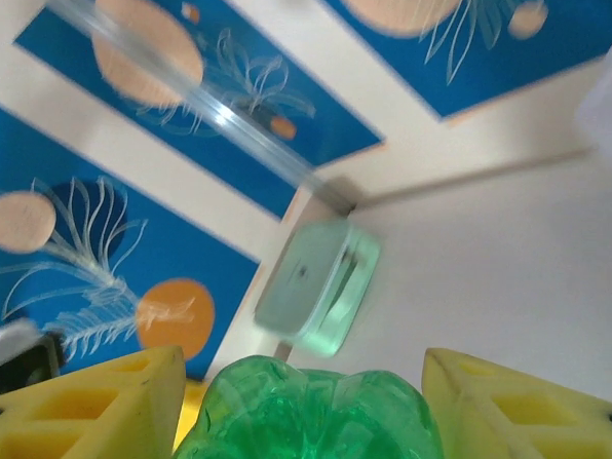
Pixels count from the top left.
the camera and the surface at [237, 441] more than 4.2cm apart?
Yes.
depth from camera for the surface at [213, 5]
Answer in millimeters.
624mm.
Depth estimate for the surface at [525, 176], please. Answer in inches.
24.6in.
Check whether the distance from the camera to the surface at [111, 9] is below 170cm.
Yes.
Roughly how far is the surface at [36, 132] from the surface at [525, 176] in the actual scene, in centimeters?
82.7cm.
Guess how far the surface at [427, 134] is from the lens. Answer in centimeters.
68.5cm.
